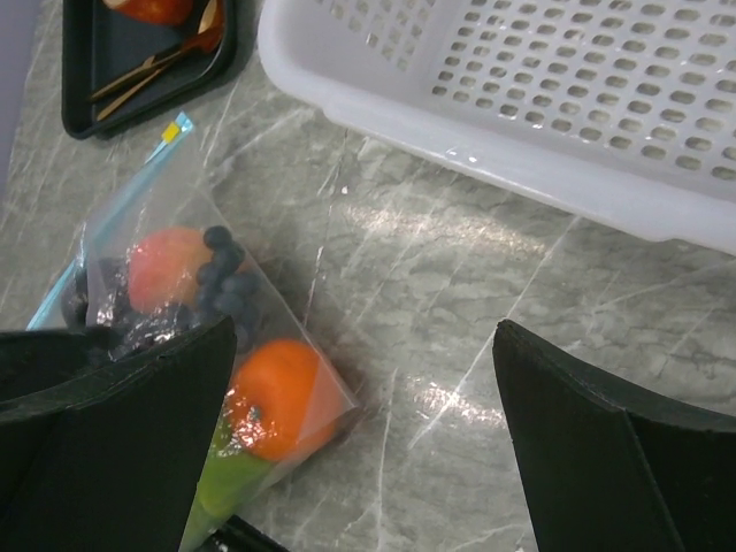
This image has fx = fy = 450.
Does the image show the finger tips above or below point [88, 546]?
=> The finger tips appear above point [88, 546] in the image.
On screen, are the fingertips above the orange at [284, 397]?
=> Yes.
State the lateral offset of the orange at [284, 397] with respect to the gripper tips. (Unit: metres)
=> About 0.048 metres to the left.
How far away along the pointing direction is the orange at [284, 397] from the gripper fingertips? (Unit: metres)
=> 0.031 metres.
